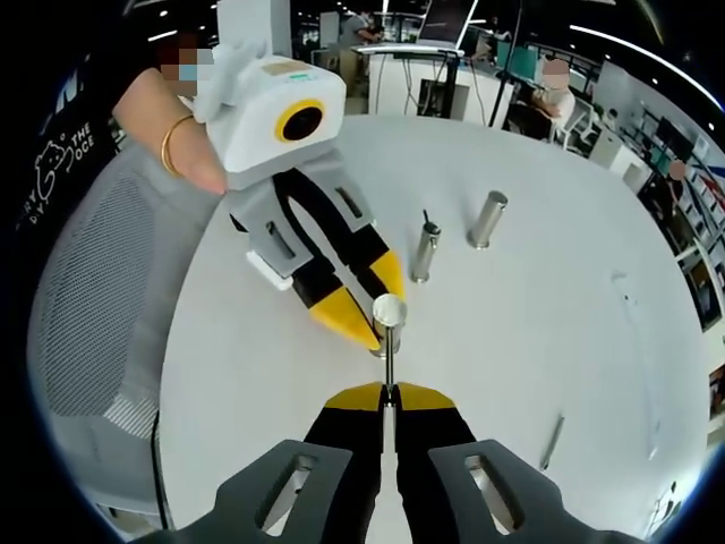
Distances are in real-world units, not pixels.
measured distance the point at (569, 229) to the point at (275, 228) ... 380 mm.
the point at (530, 166) to the point at (495, 373) straight line ... 413 mm.
the point at (245, 372) depth value ... 164 mm.
the point at (475, 218) depth value ... 267 mm.
the point at (365, 409) to the point at (245, 372) straight line ... 136 mm.
nearest pick (the point at (569, 229), the point at (275, 228)) ... The point at (275, 228).
depth of the point at (365, 409) ... 80 mm.
the point at (530, 166) observed depth ... 367 mm.
